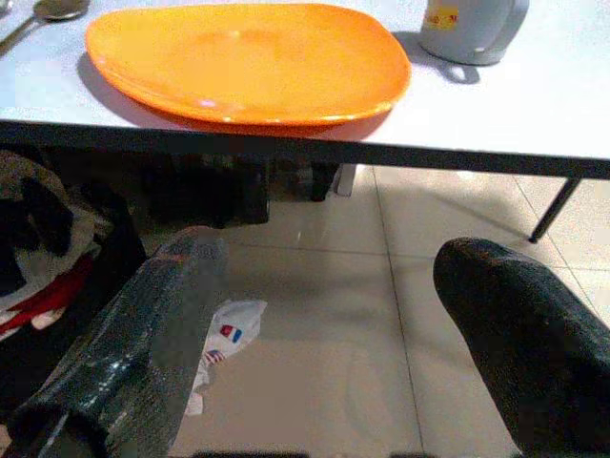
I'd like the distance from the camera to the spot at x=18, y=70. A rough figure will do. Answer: about 10 inches
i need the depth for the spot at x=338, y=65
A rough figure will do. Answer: about 11 inches
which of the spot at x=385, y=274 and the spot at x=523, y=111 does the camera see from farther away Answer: the spot at x=385, y=274
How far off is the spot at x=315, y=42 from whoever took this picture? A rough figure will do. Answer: about 13 inches
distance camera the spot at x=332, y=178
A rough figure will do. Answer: about 48 inches
